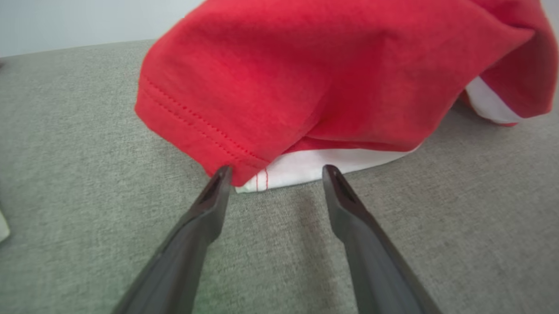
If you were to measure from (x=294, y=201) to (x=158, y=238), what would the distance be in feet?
0.217

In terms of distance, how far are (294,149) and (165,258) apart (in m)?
0.082

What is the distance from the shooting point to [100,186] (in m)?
0.113

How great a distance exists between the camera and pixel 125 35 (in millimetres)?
334

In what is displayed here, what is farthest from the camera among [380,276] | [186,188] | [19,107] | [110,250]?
[19,107]

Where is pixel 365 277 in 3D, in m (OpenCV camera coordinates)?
(0.023, 0.033, 0.063)

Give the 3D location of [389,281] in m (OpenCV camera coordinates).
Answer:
(0.028, 0.031, 0.059)

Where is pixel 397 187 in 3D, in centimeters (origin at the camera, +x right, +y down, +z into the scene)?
(6.7, 1.7, 13.3)

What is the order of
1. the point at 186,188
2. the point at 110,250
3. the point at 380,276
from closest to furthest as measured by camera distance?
the point at 380,276 < the point at 110,250 < the point at 186,188

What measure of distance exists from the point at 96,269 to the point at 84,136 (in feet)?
0.278

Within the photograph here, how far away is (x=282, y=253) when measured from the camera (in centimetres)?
10.4

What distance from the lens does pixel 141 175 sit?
0.120 meters

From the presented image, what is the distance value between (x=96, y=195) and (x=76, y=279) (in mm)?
39

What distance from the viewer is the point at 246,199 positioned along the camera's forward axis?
118 millimetres

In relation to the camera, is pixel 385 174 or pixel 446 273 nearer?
pixel 446 273

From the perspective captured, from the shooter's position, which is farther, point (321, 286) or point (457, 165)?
point (457, 165)

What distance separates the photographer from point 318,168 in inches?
5.00

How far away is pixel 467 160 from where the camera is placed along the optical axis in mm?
154

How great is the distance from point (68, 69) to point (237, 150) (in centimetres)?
20.0

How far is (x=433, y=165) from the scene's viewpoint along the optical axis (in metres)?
0.147

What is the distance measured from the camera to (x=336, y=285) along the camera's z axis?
9.9 cm

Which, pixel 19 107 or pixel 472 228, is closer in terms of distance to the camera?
pixel 472 228

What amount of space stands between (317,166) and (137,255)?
3.72 inches
